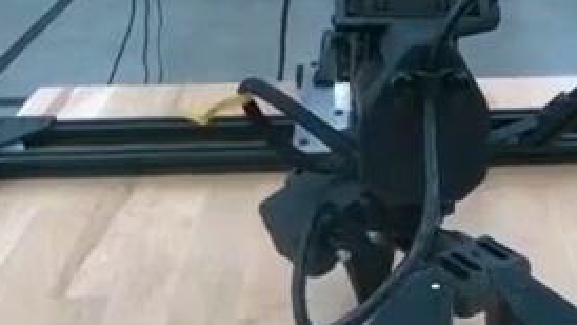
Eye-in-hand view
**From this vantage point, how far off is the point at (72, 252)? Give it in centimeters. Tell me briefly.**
The distance from the camera to the point at (72, 252) is 55.9 centimeters.

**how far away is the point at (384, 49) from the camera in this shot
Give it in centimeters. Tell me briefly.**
In camera coordinates, the point at (384, 49) has a depth of 33.6 centimeters.

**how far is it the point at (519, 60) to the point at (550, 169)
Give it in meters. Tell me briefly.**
distance from the point at (519, 60) to the point at (550, 169) is roughly 1.968 meters

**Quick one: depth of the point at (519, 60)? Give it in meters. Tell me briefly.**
From the viewpoint of this photo, the point at (519, 60) is 2.424 meters away.

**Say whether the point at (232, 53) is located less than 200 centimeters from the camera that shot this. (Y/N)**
N

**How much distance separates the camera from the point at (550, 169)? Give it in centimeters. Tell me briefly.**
The distance from the camera to the point at (550, 169) is 59.3 centimeters.

